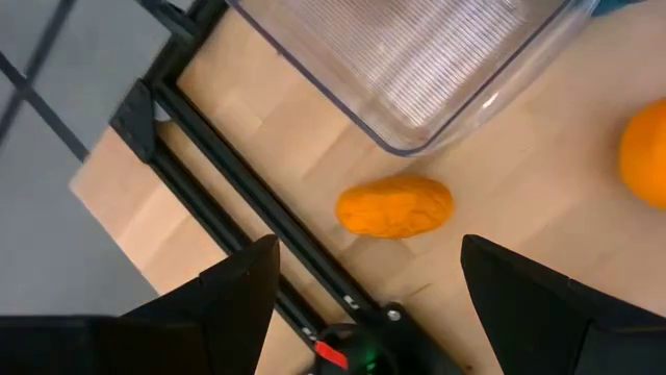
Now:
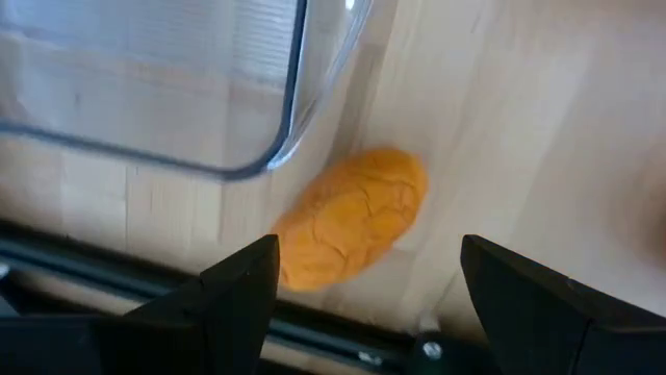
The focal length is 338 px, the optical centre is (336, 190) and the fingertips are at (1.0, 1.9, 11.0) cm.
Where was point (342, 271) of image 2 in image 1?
[382, 232]
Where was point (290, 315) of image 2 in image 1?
[319, 247]
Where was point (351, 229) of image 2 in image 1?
[401, 212]
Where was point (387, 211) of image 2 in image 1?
[424, 214]
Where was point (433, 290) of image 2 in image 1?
[412, 284]
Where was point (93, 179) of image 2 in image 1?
[253, 98]
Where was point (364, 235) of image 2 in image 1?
[406, 220]
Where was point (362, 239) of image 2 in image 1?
[403, 222]
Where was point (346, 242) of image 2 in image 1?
[395, 217]
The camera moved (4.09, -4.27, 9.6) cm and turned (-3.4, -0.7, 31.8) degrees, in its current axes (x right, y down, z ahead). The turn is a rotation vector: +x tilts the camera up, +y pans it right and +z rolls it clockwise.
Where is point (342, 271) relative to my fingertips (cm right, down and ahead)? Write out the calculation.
Match in image 1: (382, 232)
Lens distortion: small
With the camera's turn undone = (382, 232) rotated by (3.4, 0.7, -31.8) degrees = (396, 181)
Shift in y = 181 - 271 = -90 px
Pixels from centre = 181 - 190 = -9 px
Depth = (focal length * move down - pixels from centre * move ahead) / shift = (338 * (-4.27) - (-9) * 9.6) / (-90) = (-1443.26 - (-86.4)) / (-90) = -1356.86 / (-90) = 15.1 cm
Right of the camera = (x - centre x) * depth / focal length = (342 - 336) * 15.1 / 338 = 0.3 cm
Down from the camera = (y - centre y) * depth / focal length = (271 - 190) * 15.1 / 338 = 3.6 cm
Offset = (right, down, depth) - fingertips = (0.3, 3.6, 15.1) - (1.0, 1.9, 11.0) = (-0.7, 1.7, 4.1) cm
If I closed now, would that point be between the fingertips? no
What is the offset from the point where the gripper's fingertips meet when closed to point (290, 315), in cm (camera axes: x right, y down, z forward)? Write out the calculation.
Match in image 1: (319, 247)
Lens distortion: small
With the camera's turn undone = (319, 247) rotated by (3.4, 0.7, -31.8) degrees = (350, 227)
Shift in y = 227 - 315 = -88 px
Pixels from centre = 227 - 190 = 37 px
Depth = (focal length * move down - pixels from centre * move ahead) / shift = (338 * (-4.27) - 37 * 9.6) / (-88) = (-1443.26 - 355.2) / (-88) = -1798.46 / (-88) = 20.4 cm
Right of the camera = (x - centre x) * depth / focal length = (290 - 336) * 20.4 / 338 = -2.8 cm
Down from the camera = (y - centre y) * depth / focal length = (315 - 190) * 20.4 / 338 = 7.5 cm
Offset = (right, down, depth) - fingertips = (-2.8, 7.5, 20.4) - (1.0, 1.9, 11.0) = (-3.8, 5.6, 9.4) cm
If I closed now, would that point be between the fingertips? no
